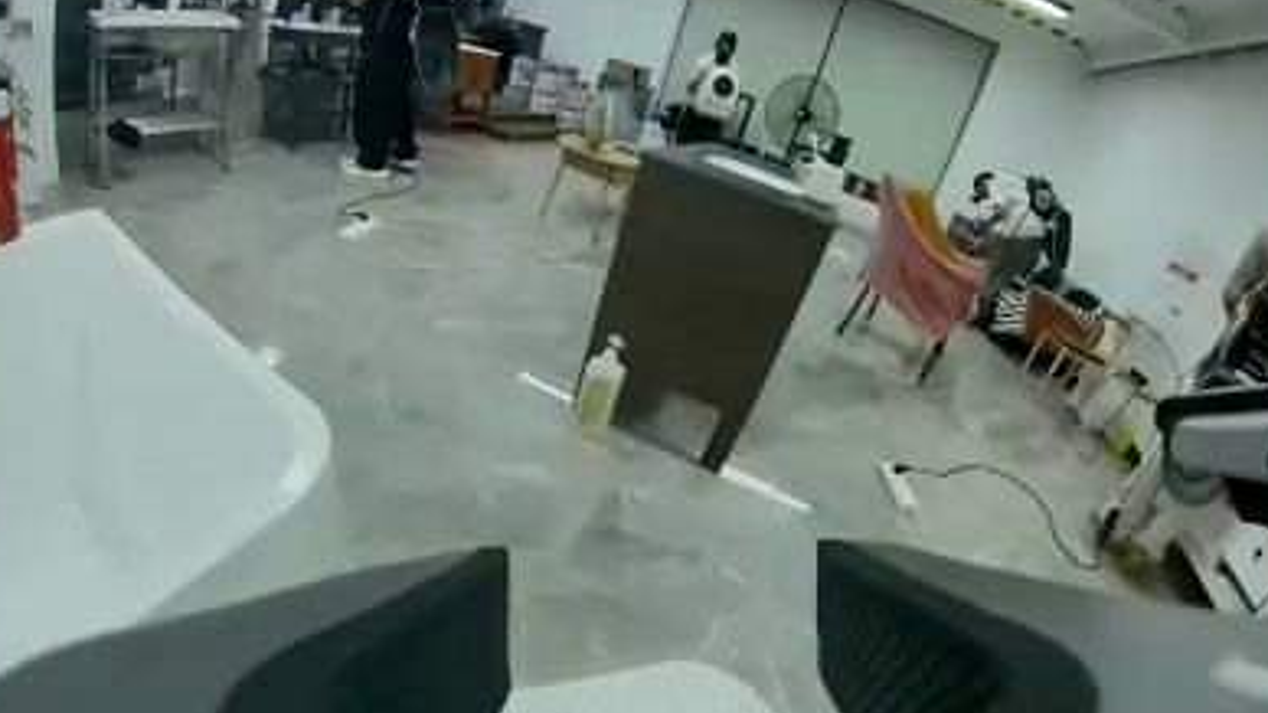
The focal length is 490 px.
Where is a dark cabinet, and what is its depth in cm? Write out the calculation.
Pixel: (707, 302)
Opposite edges: (611, 258), (786, 340)
Span in the image = √((786 − 611)² + (340 − 258)²) = 193 px
True span ≈ 46.3 cm
Distance from the camera = focal length × true span / span in the image = 490 × 46.3 / 193 = 117.5 cm
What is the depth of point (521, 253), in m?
2.23
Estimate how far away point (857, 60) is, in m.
4.23
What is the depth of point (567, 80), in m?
4.97
